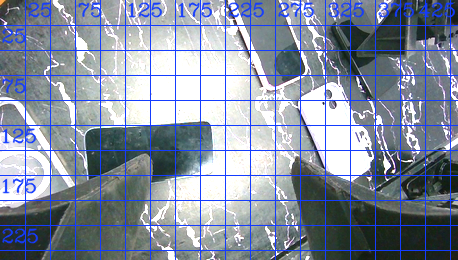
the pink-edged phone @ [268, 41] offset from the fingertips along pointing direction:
22.4 cm
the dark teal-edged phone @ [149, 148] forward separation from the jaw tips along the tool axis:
8.0 cm
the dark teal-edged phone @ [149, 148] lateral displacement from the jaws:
Left 8.6 cm
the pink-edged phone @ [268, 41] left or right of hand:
Right
